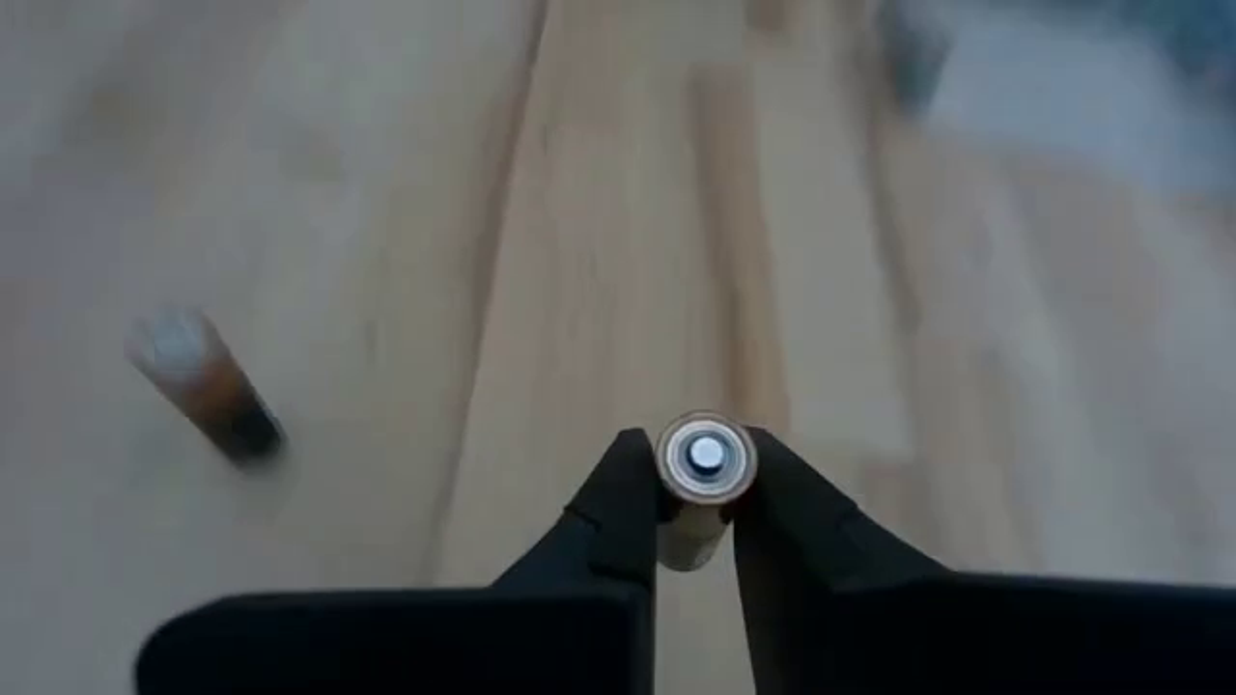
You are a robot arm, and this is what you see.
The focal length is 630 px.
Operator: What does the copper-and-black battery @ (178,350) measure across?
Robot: 1.5 centimeters
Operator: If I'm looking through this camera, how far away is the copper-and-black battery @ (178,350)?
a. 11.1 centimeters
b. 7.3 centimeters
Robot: a.
